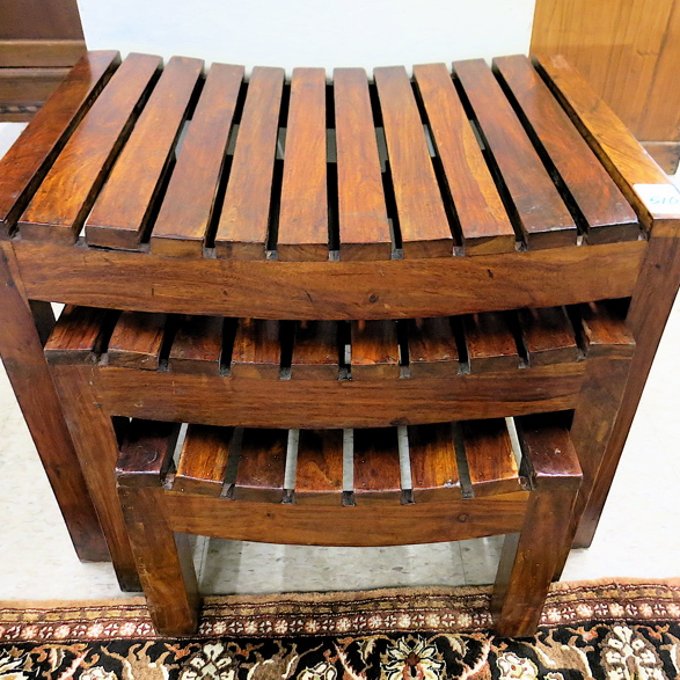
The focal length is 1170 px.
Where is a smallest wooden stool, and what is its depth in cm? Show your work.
Position in the image: (351, 504)
Endpoints: (122, 501), (574, 501)
Size in pixels = 574 - 122 = 452 px
Real size ≈ 35.7 cm
Depth = focal length × real size / size in pixels = 1170 × 35.7 / 452 = 92.4 cm
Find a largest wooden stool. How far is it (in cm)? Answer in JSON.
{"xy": [312, 220], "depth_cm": 85.5}
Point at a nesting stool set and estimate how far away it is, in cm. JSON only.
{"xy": [329, 307], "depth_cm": 85.9}
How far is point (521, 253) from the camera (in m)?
0.846
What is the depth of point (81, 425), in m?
0.915
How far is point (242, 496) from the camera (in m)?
0.904
